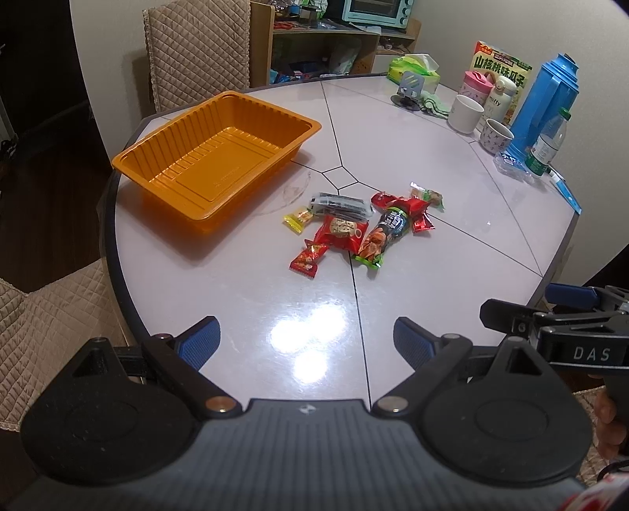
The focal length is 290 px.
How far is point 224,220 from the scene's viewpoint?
1.316 feet

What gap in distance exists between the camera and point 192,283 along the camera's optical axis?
0.340m

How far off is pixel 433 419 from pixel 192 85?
1317 mm

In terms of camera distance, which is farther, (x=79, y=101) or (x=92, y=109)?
(x=79, y=101)

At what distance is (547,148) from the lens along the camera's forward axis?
1.645 feet

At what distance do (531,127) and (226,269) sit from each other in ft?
2.645

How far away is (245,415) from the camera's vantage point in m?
0.056

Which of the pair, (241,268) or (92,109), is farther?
(92,109)

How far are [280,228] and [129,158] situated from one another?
263 mm

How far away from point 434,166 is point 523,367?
1.831ft

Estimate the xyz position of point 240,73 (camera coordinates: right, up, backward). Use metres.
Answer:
(-0.296, 0.770, -1.103)

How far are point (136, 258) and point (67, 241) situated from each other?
4.159 ft

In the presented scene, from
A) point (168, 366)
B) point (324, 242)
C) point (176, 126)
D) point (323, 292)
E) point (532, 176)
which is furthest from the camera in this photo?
point (532, 176)

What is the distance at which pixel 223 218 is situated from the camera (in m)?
0.400

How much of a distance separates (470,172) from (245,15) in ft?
3.479

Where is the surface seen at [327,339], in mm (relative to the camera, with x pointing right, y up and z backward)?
(23, -103, -323)

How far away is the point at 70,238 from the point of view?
1.141 metres

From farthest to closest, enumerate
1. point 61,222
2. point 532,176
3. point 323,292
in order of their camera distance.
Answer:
point 61,222, point 532,176, point 323,292

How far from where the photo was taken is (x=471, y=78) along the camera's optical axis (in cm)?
63.1

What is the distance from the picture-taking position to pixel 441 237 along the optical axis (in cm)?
43.5

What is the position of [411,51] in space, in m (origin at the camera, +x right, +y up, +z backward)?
(0.593, 1.124, -1.319)

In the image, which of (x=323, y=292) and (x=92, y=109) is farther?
(x=92, y=109)

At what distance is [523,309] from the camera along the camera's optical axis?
136mm
